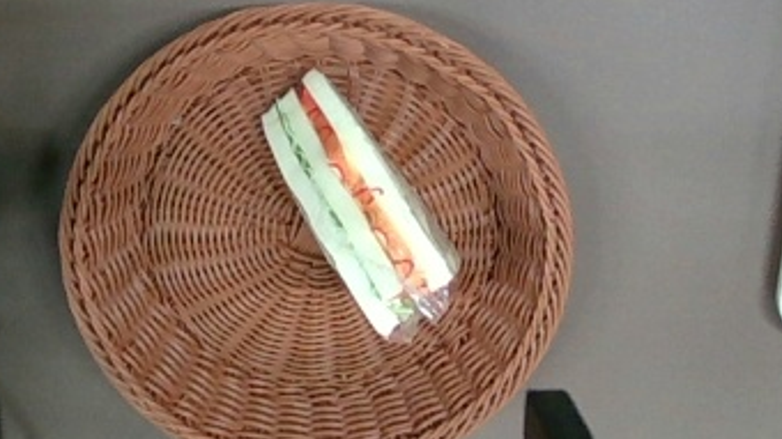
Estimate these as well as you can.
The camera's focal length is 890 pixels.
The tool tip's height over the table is 0.388m.
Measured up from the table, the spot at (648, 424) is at 0.000m.
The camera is 0.534m above the table.
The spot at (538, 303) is 0.059m above the table.
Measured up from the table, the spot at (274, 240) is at 0.022m.
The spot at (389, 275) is 0.126m above the table.
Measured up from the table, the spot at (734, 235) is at 0.000m.
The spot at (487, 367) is 0.046m above the table.
